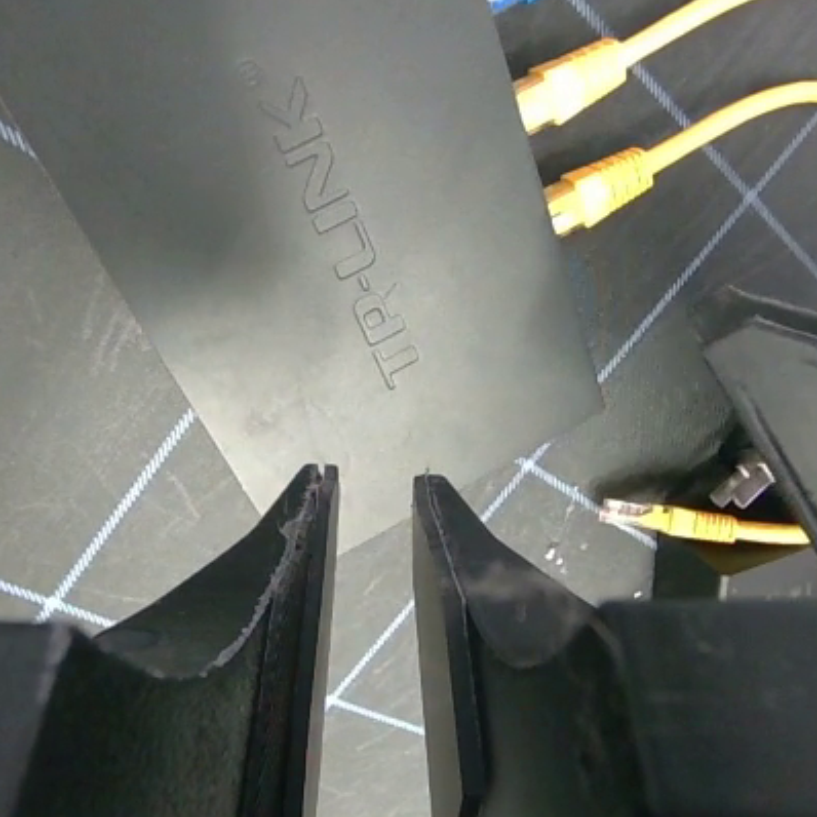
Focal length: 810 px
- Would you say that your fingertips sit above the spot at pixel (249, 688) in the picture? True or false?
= true
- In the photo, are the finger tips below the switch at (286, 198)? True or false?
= true
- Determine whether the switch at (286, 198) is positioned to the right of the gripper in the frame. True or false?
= false
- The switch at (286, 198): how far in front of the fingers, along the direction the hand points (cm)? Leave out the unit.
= 6.3
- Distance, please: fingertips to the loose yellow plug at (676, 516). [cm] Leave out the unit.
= 15.6
